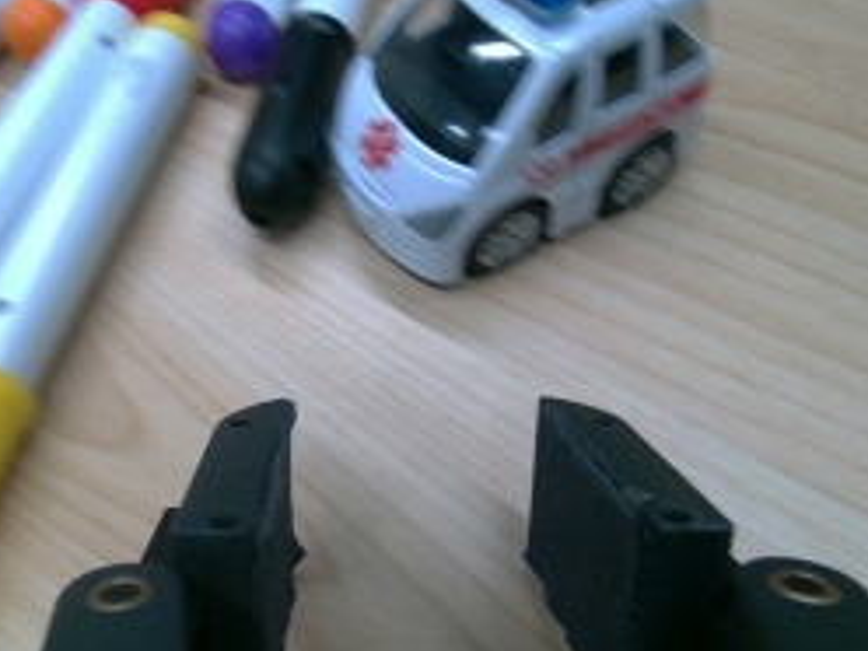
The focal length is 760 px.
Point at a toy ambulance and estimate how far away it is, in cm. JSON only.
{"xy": [516, 120], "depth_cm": 11.2}
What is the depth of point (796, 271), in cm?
13.4
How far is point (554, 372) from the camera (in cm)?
12.7
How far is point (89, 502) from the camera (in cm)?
12.0
